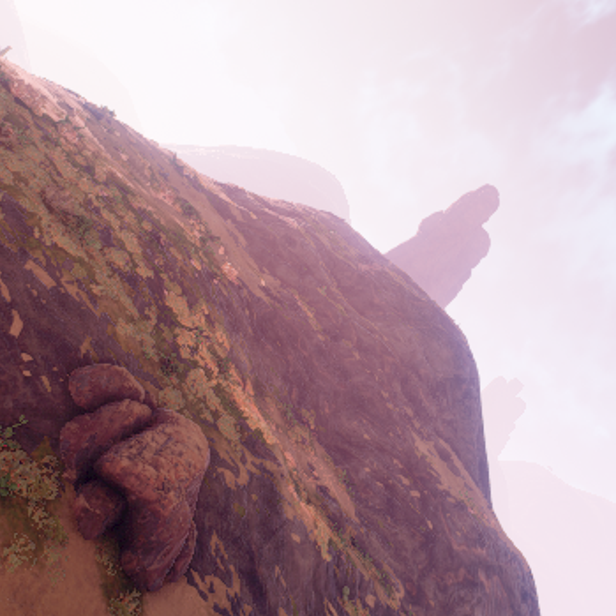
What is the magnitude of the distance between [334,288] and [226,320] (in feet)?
59.2

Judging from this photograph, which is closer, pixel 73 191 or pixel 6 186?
pixel 6 186

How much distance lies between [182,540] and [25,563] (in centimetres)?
399

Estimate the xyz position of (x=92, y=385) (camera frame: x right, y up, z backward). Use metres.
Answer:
(-5.63, -1.97, -15.96)

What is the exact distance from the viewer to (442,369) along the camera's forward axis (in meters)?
48.5

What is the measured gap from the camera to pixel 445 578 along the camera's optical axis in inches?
1186

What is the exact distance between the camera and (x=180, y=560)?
51.7 feet

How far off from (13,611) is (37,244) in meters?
9.71

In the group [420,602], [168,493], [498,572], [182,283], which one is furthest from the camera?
[498,572]

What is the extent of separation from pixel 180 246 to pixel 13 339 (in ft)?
40.8

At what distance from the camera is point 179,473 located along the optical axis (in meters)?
15.4

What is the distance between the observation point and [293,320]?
3610cm

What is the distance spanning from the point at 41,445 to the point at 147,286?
882 cm

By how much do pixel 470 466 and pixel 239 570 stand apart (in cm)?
3249

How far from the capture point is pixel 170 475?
15.2 meters

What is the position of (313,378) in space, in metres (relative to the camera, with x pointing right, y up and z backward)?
(0.45, -4.06, -34.41)

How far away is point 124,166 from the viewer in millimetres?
29107

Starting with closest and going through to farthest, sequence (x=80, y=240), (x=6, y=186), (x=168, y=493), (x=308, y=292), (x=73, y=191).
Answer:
1. (x=168, y=493)
2. (x=6, y=186)
3. (x=80, y=240)
4. (x=73, y=191)
5. (x=308, y=292)

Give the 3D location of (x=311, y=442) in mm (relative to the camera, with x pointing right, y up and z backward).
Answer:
(316, -6799, -30238)

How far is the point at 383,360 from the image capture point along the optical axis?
42538 mm

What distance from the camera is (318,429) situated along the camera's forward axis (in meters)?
32.0

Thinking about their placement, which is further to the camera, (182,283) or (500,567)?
(500,567)
